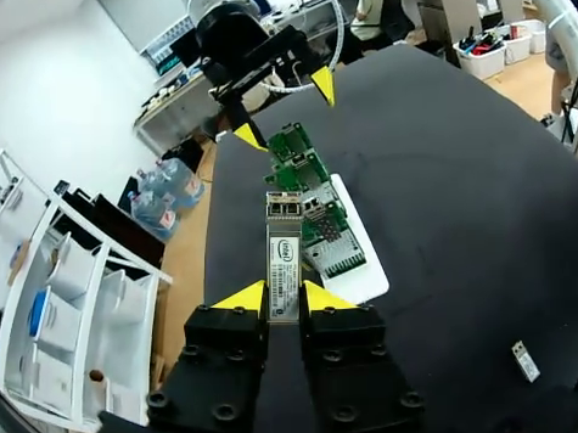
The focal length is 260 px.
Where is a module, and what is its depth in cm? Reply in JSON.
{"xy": [332, 248], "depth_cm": 25.6}
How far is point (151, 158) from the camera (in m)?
2.674
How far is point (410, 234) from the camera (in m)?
0.310
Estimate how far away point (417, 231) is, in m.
0.307
